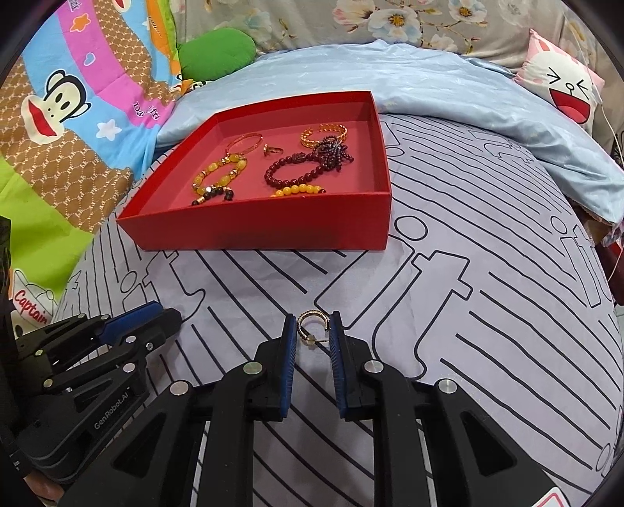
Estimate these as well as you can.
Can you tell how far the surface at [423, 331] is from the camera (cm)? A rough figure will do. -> 13 cm
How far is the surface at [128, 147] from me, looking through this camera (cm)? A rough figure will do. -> 35 cm
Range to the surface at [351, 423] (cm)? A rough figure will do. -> 11 cm
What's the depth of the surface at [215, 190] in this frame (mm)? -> 237 mm
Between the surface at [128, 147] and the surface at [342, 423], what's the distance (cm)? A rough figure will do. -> 58 cm
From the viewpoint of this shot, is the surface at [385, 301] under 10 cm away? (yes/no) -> no
